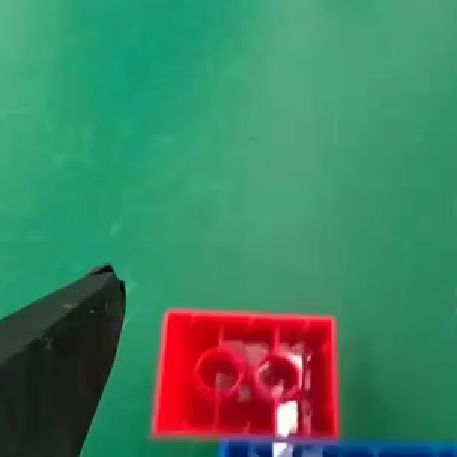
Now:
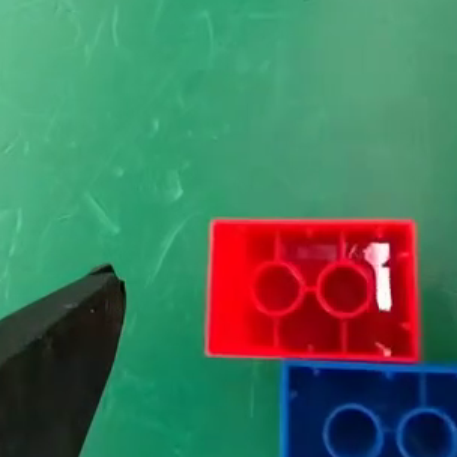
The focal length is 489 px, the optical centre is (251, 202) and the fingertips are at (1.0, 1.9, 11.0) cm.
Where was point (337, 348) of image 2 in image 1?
[270, 427]
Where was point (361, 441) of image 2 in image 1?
out of view
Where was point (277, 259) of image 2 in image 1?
[221, 347]
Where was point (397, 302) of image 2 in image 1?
[318, 390]
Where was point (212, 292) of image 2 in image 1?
[163, 374]
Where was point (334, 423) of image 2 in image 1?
out of view
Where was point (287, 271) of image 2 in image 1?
[229, 358]
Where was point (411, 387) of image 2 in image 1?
out of view
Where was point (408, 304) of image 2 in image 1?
[328, 390]
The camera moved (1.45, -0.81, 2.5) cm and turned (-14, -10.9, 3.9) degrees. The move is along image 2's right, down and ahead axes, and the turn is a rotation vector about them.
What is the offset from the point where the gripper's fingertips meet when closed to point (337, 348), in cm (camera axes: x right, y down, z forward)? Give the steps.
In image 1: (270, 427)
Lens distortion: small
With the camera's turn undone = (270, 427) rotated by (14, 10.9, -3.9) degrees = (371, 294)
Disparity in y = 294 - 348 = -54 px
Pixels from centre = 294 - 202 = 92 px
Depth = (focal length * move down - pixels from centre * move ahead) / disparity = (489 * (-0.81) - 92 * 2.5) / (-54) = (-396.09 - 230) / (-54) = -626.09 / (-54) = 11.6 cm
Right of the camera = (x - centre x) * depth / focal length = (337 - 251) * 11.6 / 489 = 2.0 cm
Down from the camera = (y - centre y) * depth / focal length = (348 - 202) * 11.6 / 489 = 3.5 cm
Offset = (right, down, depth) - fingertips = (2.0, 3.5, 11.6) - (1.0, 1.9, 11.0) = (1.0, 1.6, 0.6) cm
Between the fingers? maybe
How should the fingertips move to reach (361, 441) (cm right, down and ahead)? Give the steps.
In image 1: out of view, so can't triangulate
Depth ≈ 11.9 cm
Right of the camera = (x - centre x) * depth / focal length = (361 - 251) * 11.9 / 489 = 2.7 cm
Down from the camera = (y - centre y) * depth / focal length = (441 - 202) * 11.9 / 489 = 5.8 cm
Offset = (right, down, depth) - fingertips = (2.7, 5.8, 11.9) - (1.0, 1.9, 11.0) = (1.7, 3.9, 0.9) cm
Between the fingers? no
